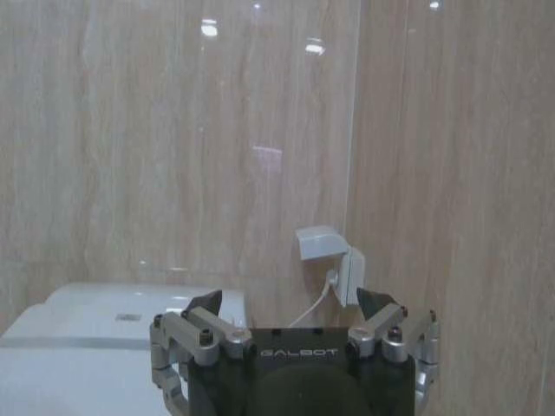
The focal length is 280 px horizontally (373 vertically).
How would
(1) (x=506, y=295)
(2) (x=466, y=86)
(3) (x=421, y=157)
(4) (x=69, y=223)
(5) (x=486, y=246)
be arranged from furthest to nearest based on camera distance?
(4) (x=69, y=223) > (3) (x=421, y=157) > (2) (x=466, y=86) > (5) (x=486, y=246) > (1) (x=506, y=295)

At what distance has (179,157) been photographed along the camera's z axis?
0.761 metres

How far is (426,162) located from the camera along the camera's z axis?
49.4cm

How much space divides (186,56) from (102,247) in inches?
17.64

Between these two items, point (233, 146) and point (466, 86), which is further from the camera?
point (233, 146)

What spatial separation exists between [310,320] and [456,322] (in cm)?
45.2

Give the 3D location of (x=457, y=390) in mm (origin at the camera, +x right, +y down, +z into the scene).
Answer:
(248, 190, 392)

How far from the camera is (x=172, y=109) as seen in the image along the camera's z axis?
75.4 centimetres

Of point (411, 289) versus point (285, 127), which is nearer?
point (411, 289)

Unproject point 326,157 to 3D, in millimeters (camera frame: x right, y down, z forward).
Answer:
(127, -117, 798)

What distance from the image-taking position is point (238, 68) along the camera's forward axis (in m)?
0.768

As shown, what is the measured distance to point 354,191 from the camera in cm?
79.2

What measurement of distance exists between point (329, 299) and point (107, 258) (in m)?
0.618

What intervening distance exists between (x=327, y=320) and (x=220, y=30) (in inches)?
26.64

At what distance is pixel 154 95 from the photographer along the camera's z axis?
747 mm

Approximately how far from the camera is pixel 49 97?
715mm

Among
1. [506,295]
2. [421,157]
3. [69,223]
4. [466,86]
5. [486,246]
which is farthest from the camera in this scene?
[69,223]

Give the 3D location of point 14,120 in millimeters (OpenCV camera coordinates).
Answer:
(-686, -175, 706)

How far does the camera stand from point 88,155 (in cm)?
73.1

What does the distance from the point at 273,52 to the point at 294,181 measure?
0.903 feet

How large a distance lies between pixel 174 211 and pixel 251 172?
228 mm

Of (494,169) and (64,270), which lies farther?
(64,270)

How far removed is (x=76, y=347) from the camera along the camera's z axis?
44.5cm
